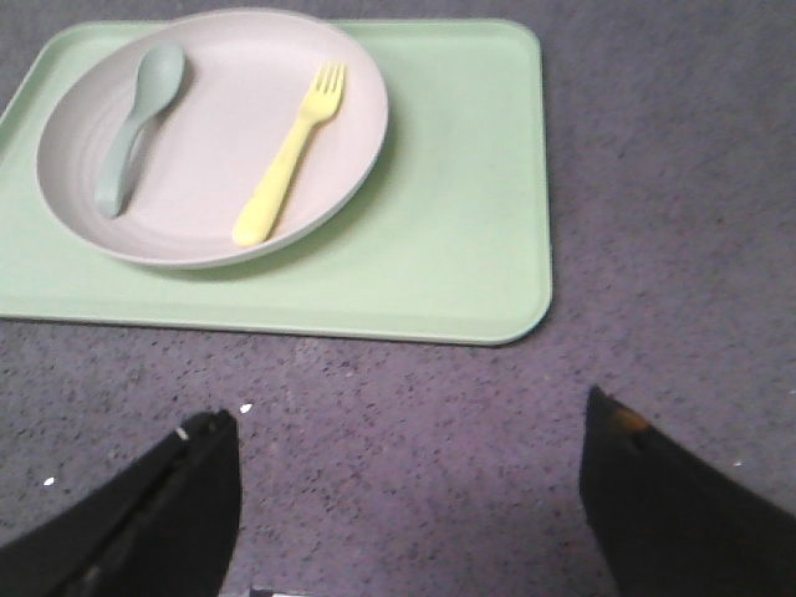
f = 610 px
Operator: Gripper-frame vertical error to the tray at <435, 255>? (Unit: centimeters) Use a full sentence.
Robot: The gripper's vertical error to the tray at <435, 255>, expressed in its own frame, is 3.8 cm down.
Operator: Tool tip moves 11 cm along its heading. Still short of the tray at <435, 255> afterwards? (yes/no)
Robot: yes
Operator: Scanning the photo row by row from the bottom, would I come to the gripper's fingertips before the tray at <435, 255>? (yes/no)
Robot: Yes.
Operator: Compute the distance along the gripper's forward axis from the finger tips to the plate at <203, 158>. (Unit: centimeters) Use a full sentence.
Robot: Only counting the approach direction, the plate at <203, 158> is forward of the fingertip plane by 31.5 cm.
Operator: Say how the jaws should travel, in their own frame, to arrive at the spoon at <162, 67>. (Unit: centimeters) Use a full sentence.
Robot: In the gripper frame, the offset from the fingertips to the spoon at <162, 67> is 17.0 cm left, 6.1 cm up and 36.4 cm forward.
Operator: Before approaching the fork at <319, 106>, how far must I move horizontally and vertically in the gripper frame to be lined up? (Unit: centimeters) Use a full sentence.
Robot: The alignment correction needed for the fork at <319, 106> in the gripper frame is 5.7 cm left and 3.7 cm up.
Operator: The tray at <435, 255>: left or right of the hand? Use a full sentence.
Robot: To grasp the tray at <435, 255>, the jaws have to slide right.
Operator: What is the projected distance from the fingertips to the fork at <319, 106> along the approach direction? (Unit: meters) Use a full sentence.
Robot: The approach depth from the fingertips to the fork at <319, 106> is about 0.339 m.
